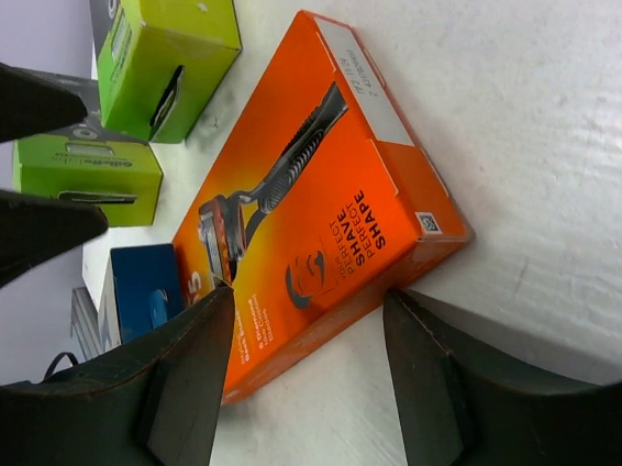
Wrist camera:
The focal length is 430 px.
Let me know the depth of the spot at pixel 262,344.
roughly 17.8 cm
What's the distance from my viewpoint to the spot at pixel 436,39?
roughly 13.9 cm
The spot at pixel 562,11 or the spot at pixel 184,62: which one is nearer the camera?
the spot at pixel 562,11
